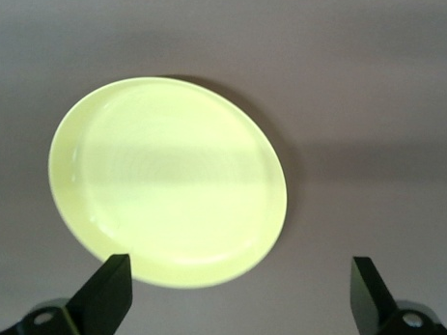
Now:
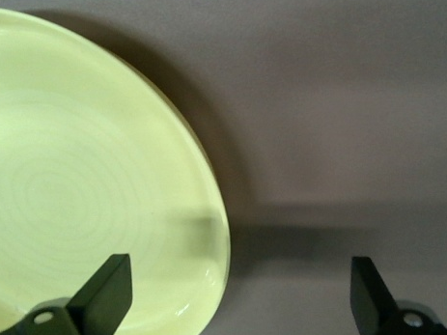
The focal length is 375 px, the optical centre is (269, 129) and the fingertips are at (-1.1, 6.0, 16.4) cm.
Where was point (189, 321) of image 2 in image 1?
[256, 245]
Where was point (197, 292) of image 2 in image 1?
[261, 227]
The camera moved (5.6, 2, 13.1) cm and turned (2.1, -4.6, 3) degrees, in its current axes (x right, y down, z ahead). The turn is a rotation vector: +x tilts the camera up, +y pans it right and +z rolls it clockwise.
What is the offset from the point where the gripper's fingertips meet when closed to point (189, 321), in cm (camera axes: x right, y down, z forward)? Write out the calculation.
Same point in image 1: (256, 245)
Lens distortion: small
With the camera's turn undone = (256, 245) rotated by (-2.1, 4.6, -3) degrees = (293, 260)
Shift in x = 293 − 189 = 104 px
Pixels from centre = 293 − 269 = 24 px
Depth = (focal length × move right − pixels from centre × move ahead) / shift = (375 × 5.6 − 24 × 13.1) / 104 = (2100 − 314.4) / 104 = 1785.6 / 104 = 17.2 cm
Right of the camera = (x − centre x) × depth / focal length = (189 − 269) × 17.2 / 375 = -3.7 cm
Down from the camera = (y − centre y) × depth / focal length = (321 − 129) × 17.2 / 375 = 8.8 cm
Offset = (right, down, depth) − fingertips = (-3.7, 8.8, 17.2) − (-1.1, 6.0, 16.4) = (-2.6, 2.8, 0.8) cm
Would the fingertips close on that exact spot? no
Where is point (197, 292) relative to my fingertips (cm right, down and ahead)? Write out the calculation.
Same point in image 1: (261, 227)
Lens distortion: small
With the camera's turn undone = (261, 227) rotated by (-2.1, 4.6, -3) degrees = (297, 242)
Shift in x = 297 − 197 = 100 px
Pixels from centre = 297 − 269 = 28 px
Depth = (focal length × move right − pixels from centre × move ahead) / shift = (375 × 5.6 − 28 × 13.1) / 100 = (2100 − 366.8) / 100 = 1733.2 / 100 = 17.3 cm
Right of the camera = (x − centre x) × depth / focal length = (197 − 269) × 17.3 / 375 = -3.3 cm
Down from the camera = (y − centre y) × depth / focal length = (292 − 129) × 17.3 / 375 = 7.5 cm
Offset = (right, down, depth) − fingertips = (-3.3, 7.5, 17.3) − (-1.1, 6.0, 16.4) = (-2.2, 1.5, 0.9) cm
Would the fingertips close on that exact spot? maybe
